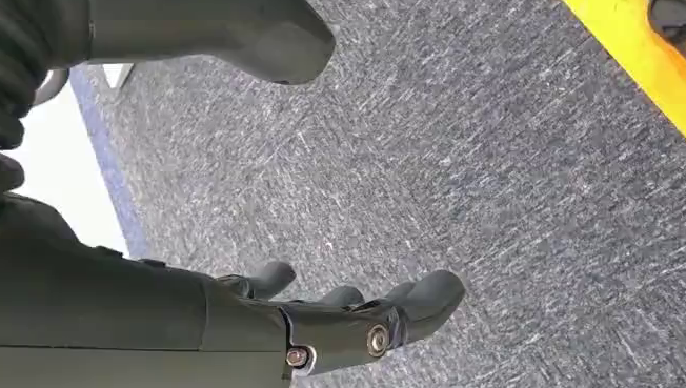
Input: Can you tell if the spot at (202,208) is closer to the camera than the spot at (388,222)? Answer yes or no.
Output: no
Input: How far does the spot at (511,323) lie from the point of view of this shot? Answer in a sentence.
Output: Its depth is about 24.7 in.
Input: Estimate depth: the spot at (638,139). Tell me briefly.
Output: Around 20.8 in.
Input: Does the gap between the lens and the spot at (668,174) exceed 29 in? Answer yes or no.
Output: no
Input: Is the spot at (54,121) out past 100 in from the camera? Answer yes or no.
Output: no
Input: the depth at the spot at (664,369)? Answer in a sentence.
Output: It's roughly 20.4 in from the lens.
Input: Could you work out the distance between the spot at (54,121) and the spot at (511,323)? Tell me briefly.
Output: Looks like 59.0 in.
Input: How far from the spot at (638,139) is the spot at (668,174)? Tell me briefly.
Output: 2.0 in or so.
